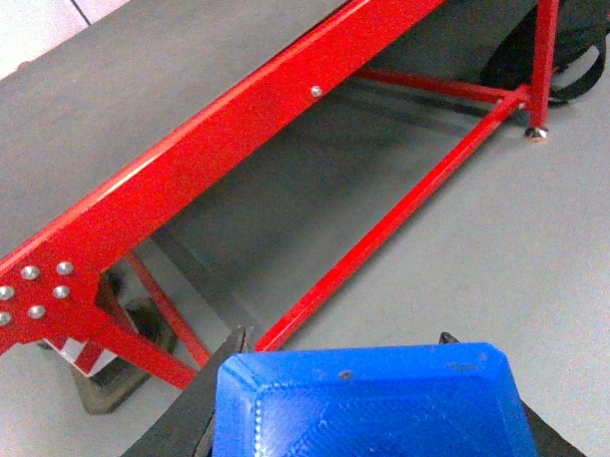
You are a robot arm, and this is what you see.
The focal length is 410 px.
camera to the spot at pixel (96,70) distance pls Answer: 104.6 cm
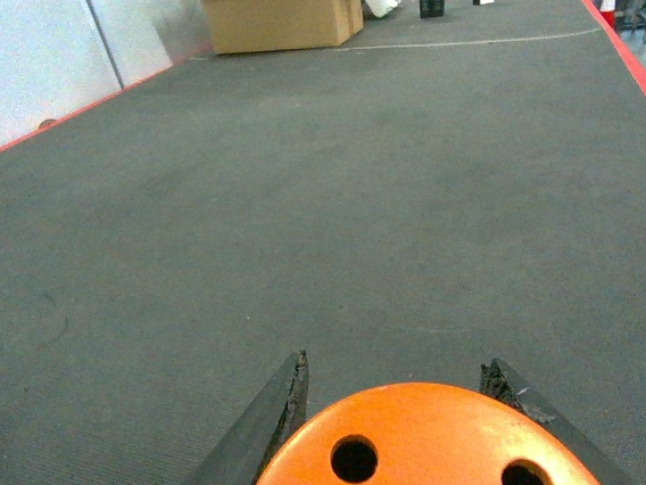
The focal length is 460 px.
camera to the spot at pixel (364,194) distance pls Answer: 61.8 cm
